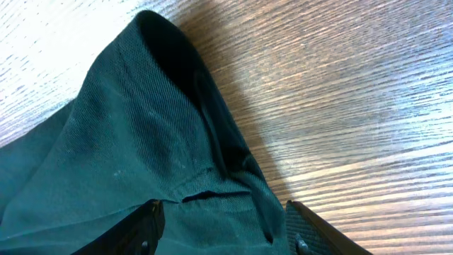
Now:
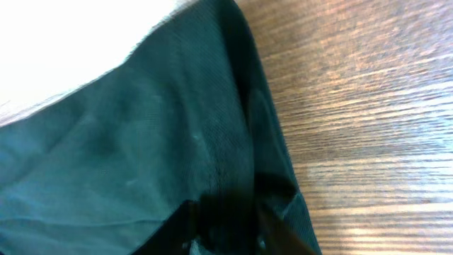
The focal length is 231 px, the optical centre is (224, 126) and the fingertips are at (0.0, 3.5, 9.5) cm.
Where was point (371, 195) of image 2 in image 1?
[306, 164]
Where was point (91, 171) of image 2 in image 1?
[81, 170]
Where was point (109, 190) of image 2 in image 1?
[101, 184]
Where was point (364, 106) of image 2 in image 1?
[290, 100]
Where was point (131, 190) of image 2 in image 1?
[119, 180]
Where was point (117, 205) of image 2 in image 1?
[111, 196]
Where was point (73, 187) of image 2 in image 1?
[69, 189]
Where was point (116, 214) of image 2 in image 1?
[112, 205]
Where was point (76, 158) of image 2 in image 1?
[66, 159]
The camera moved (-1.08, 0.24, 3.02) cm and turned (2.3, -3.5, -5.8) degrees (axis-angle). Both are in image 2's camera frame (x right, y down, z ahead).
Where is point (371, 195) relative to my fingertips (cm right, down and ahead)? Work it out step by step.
Same point in image 1: (306, 164)
Lens distortion: small
With the camera's turn undone = (306, 164) rotated by (-2.3, 3.5, 5.8) degrees = (318, 184)
Parallax in x = 318 − 371 = -53 px
Pixels from centre = 318 − 224 = 94 px
Depth = (focal length × move right − pixels from centre × move ahead) ÷ parallax = (231 × (-1.08) − 94 × 3.02) ÷ (-53) = (-249.48 − 283.88) ÷ (-53) = -533.36 ÷ (-53) = 10.1 cm
Right of the camera = (x − centre x) × depth ÷ focal length = (371 − 224) × 10.1 ÷ 231 = 6.4 cm
Down from the camera = (y − centre y) × depth ÷ focal length = (195 − 126) × 10.1 ÷ 231 = 3.0 cm
From the fingertips = (right, down, depth) − fingertips = (6.4, 3.0, 10.1) − (0.0, 3.5, 9.5) = (6.4, -0.5, 0.6) cm
Is that point where the fingertips would close? no
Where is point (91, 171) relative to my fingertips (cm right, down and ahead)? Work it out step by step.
Same point in image 1: (81, 170)
Lens distortion: small
With the camera's turn undone = (81, 170) rotated by (-2.3, 3.5, 5.8) degrees = (95, 164)
Parallax in y = 164 − 171 = -7 px, too small to triangulate
Depth by eye ≈ 15.5 cm
Right of the camera = (x − centre x) × depth ÷ focal length = (91 − 224) × 15.5 ÷ 231 = -8.9 cm
Down from the camera = (y − centre y) × depth ÷ focal length = (171 − 126) × 15.5 ÷ 231 = 3.0 cm
From the fingertips = (right, down, depth) − fingertips = (-8.9, 3.0, 15.5) − (0.0, 3.5, 9.5) = (-8.9, -0.5, 6.0) cm
Is that point where the fingertips would close? no
